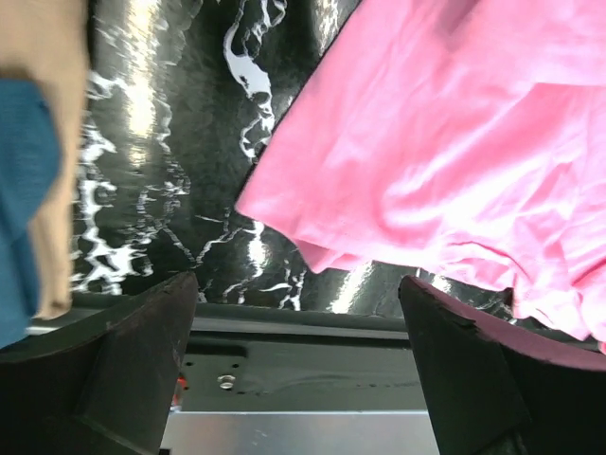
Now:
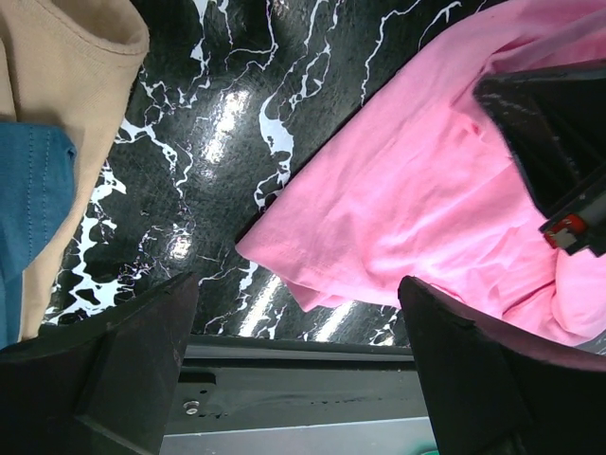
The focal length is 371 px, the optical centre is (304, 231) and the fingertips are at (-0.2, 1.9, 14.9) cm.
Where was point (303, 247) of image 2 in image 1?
[300, 198]
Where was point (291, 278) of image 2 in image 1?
[290, 232]
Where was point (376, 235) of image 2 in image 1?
[385, 183]
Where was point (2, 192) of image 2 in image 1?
out of view
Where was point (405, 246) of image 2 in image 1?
[421, 194]
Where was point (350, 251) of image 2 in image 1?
[356, 202]
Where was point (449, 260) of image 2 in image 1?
[486, 209]
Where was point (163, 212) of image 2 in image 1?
[155, 171]
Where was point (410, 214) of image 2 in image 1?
[421, 155]
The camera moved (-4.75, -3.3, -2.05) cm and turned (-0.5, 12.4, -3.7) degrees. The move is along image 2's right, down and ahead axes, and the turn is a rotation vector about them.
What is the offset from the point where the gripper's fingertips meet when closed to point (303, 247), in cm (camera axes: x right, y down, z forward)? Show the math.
Same point in image 1: (300, 198)
Lens distortion: small
Corrected for the turn = (300, 198) rotated by (0.5, -12.4, 3.7) degrees = (221, 191)
Shift in x = 221 - 303 = -82 px
Pixels from centre = 221 - 304 = -83 px
Depth = (focal length * move right - pixels from centre * move ahead) / shift = (371 * (-4.75) - (-83) * (-2.05)) / (-82) = (-1762.25 - 170.15) / (-82) = -1932.4 / (-82) = 23.6 cm
Right of the camera = (x - centre x) * depth / focal length = (303 - 304) * 23.6 / 371 = -0.1 cm
Down from the camera = (y - centre y) * depth / focal length = (247 - 231) * 23.6 / 371 = 1.0 cm
From the fingertips = (right, down, depth) - fingertips = (-0.1, 1.0, 23.6) - (-0.2, 1.9, 14.9) = (0.1, -0.9, 8.7) cm
If I closed now, would that point be between the fingertips? no
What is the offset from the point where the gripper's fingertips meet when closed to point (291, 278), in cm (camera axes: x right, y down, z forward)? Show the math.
Same point in image 1: (290, 232)
Lens distortion: small
Corrected for the turn = (290, 232) rotated by (0.5, -12.4, 3.7) degrees = (208, 225)
Shift in x = 208 - 291 = -83 px
Pixels from centre = 208 - 304 = -96 px
Depth = (focal length * move right - pixels from centre * move ahead) / shift = (371 * (-4.75) - (-96) * (-2.05)) / (-83) = (-1762.25 - 196.8) / (-83) = -1959.05 / (-83) = 23.6 cm
Right of the camera = (x - centre x) * depth / focal length = (291 - 304) * 23.6 / 371 = -0.8 cm
Down from the camera = (y - centre y) * depth / focal length = (278 - 231) * 23.6 / 371 = 3.0 cm
From the fingertips = (right, down, depth) - fingertips = (-0.8, 3.0, 23.6) - (-0.2, 1.9, 14.9) = (-0.6, 1.1, 8.7) cm
If I closed now, would that point be between the fingertips? no
